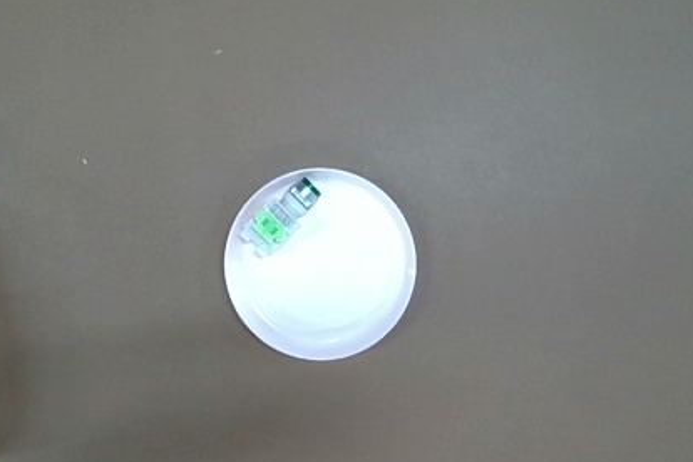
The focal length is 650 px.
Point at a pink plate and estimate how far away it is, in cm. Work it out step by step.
Location: (347, 305)
Opposite edges: (252, 196), (388, 332)
Size in pixels = sqrt((388 - 252)**2 + (332 - 196)**2) = 192 px
Real size ~ 18.5 cm
Depth = focal length * real size / size in pixels = 650 * 18.5 / 192 = 62.6 cm
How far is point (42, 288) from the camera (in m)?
0.646
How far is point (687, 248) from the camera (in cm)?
63.4
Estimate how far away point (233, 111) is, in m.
0.622
